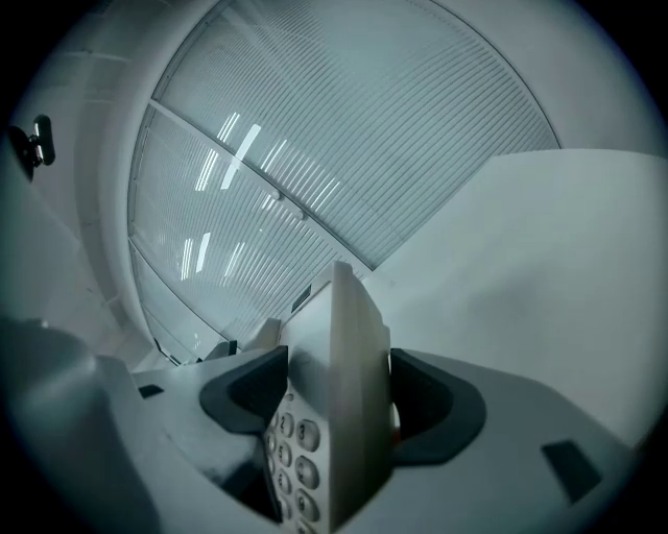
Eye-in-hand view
Of pixel (x=247, y=295) and pixel (x=255, y=257), the lower depth value goes to pixel (x=255, y=257).
Of pixel (x=254, y=242) and pixel (x=335, y=326), the lower depth value goes to pixel (x=335, y=326).
Of pixel (x=332, y=347) and pixel (x=436, y=325), the lower depth value goes to pixel (x=332, y=347).
Pixel (x=216, y=231) sits 61.4 centimetres from the camera.
